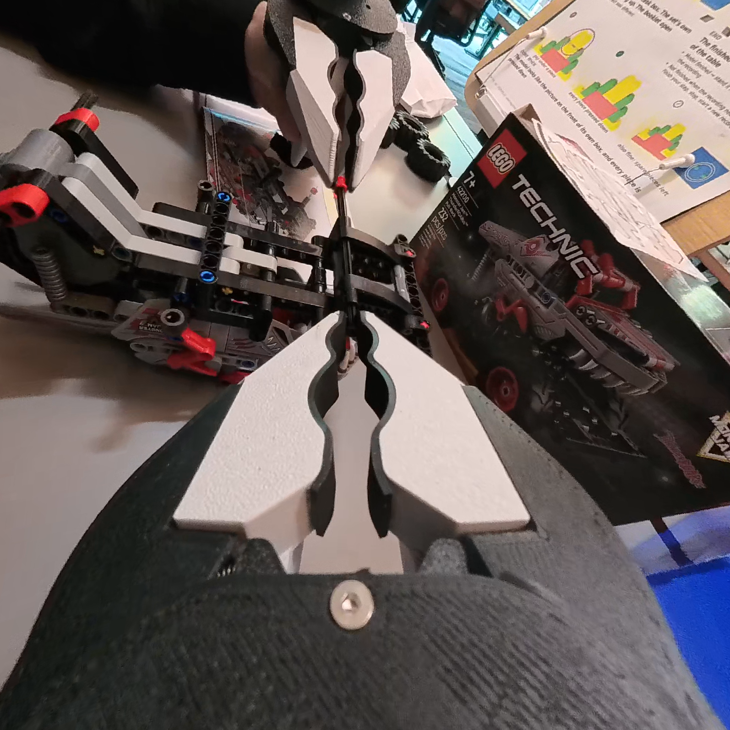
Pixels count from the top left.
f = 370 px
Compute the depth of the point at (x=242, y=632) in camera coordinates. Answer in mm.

48 mm

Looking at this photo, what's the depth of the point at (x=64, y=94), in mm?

250 mm

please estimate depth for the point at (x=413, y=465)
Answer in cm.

7 cm

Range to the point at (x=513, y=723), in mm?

43 mm

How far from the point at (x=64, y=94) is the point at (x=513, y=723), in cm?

39 cm

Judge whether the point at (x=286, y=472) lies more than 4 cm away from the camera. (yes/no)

Yes

